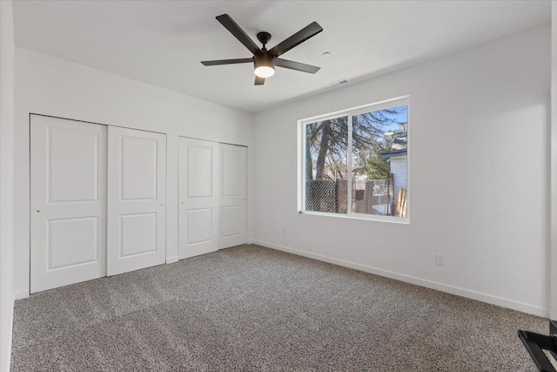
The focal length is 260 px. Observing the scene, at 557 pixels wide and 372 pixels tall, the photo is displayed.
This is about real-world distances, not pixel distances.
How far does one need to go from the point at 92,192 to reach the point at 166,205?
38.5 inches

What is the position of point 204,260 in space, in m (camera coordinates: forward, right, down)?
(4.15, -1.19, 1.20)

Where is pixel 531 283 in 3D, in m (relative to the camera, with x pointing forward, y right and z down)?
(2.46, 2.40, 0.92)

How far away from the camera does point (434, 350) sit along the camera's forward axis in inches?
76.0

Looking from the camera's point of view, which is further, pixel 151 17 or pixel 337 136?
pixel 337 136

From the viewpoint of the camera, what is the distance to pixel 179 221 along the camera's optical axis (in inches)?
165

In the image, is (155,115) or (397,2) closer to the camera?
(397,2)

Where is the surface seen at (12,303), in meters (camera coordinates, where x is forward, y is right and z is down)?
(2.45, -2.51, 1.11)

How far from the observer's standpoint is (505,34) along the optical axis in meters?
2.55

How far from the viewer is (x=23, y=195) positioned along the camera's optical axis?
2820 mm

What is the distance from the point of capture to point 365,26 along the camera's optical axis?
2428mm

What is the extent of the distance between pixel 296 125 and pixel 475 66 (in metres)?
2.54

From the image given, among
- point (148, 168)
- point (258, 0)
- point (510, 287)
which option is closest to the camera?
point (258, 0)

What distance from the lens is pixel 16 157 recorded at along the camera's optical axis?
278 centimetres

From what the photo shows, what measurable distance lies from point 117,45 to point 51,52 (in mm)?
839

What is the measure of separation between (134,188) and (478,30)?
4412 millimetres

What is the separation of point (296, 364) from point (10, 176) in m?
2.54

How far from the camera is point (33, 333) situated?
213 cm

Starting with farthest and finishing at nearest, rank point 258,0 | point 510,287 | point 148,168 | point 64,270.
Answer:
point 148,168
point 64,270
point 510,287
point 258,0

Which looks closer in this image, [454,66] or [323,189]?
[454,66]

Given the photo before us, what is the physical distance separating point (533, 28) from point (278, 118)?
3433mm

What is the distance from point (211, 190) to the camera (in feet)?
15.3

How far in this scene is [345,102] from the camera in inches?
154
